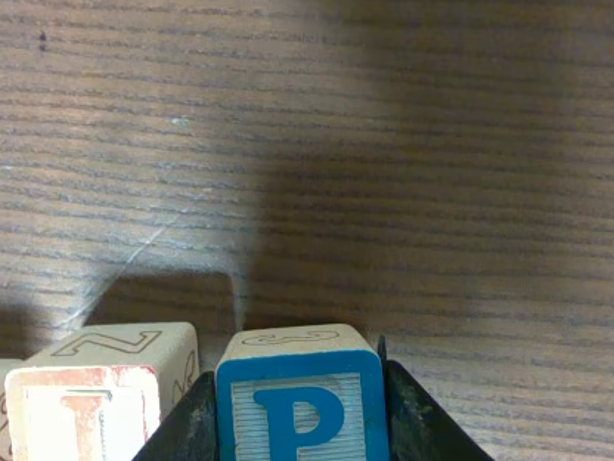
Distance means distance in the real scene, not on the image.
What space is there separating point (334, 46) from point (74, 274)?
8.4cm

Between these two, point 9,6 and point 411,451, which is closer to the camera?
point 411,451

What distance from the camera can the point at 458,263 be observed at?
0.116 metres

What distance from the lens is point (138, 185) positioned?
115 millimetres

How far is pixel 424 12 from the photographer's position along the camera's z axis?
11.2cm

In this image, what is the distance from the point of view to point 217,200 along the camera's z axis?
11.5 centimetres

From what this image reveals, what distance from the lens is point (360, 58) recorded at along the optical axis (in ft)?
0.369

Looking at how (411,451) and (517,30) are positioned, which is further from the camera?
(517,30)

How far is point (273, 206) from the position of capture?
0.115 metres

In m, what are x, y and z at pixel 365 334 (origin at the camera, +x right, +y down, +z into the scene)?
(0.014, 0.025, 0.117)

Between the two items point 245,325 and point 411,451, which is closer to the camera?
point 411,451

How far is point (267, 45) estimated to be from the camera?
112 mm

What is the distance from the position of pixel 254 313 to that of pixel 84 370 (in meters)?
0.041

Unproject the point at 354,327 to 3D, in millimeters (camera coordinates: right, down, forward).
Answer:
(12, 24, 117)

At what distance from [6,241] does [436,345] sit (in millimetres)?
109

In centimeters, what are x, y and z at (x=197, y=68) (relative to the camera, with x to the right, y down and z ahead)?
(-2.6, -3.8, 11.3)

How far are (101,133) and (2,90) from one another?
2.7cm

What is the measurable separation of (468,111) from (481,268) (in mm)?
37

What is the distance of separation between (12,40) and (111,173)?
4.0cm

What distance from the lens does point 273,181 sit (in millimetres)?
115

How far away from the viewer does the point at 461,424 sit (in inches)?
4.67
